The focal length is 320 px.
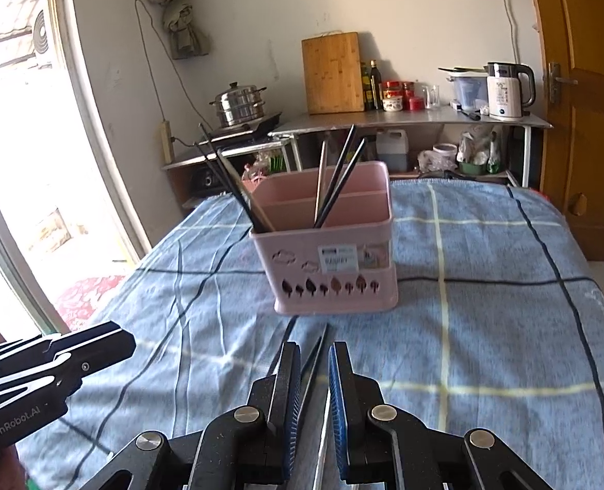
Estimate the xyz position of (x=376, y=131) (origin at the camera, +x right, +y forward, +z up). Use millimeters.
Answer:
(374, 1528, 588)

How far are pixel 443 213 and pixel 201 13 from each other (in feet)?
6.15

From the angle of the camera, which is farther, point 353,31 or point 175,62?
point 175,62

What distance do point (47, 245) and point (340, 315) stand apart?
4220mm

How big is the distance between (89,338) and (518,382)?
1.111ft

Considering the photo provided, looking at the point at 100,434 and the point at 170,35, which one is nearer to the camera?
the point at 100,434

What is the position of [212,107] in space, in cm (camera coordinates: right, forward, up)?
(-56.4, 181.2, 87.3)

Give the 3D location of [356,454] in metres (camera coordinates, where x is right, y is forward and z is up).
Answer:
(0.013, 0.064, -0.051)

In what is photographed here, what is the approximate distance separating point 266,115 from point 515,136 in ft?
4.18

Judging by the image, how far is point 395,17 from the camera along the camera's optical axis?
1.25m

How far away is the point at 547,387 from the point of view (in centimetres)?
19.7

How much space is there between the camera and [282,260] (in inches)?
13.17

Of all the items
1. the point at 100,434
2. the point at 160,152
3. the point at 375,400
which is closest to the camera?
the point at 375,400

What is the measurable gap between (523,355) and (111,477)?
32.0 centimetres

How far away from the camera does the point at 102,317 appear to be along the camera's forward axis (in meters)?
0.45

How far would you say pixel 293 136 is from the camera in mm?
1322

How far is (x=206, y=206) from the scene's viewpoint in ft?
2.45

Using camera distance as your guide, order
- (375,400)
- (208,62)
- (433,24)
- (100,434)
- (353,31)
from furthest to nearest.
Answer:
(208,62), (353,31), (433,24), (100,434), (375,400)

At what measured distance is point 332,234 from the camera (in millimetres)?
304

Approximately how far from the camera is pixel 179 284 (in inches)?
18.51

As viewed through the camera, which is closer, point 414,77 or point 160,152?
point 414,77

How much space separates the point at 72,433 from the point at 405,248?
0.50 metres

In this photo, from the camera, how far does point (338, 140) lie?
1585 millimetres
